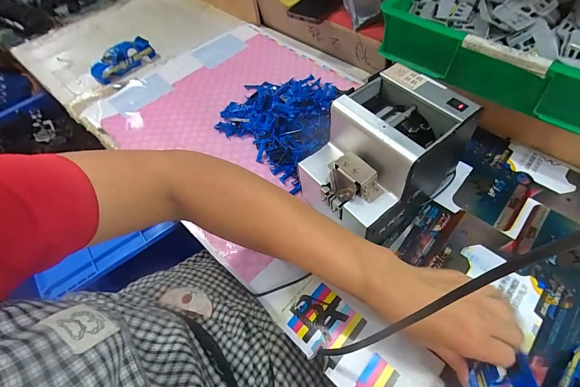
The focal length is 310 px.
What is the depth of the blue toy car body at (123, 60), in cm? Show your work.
Opposite edges: (91, 75), (149, 43)
Real size ≈ 14.2 cm
Size in pixels = √((149 − 91)² + (75 − 43)²) = 66 px
Distance from the camera = focal length × real size / size in pixels = 310 × 14.2 / 66 = 66.7 cm
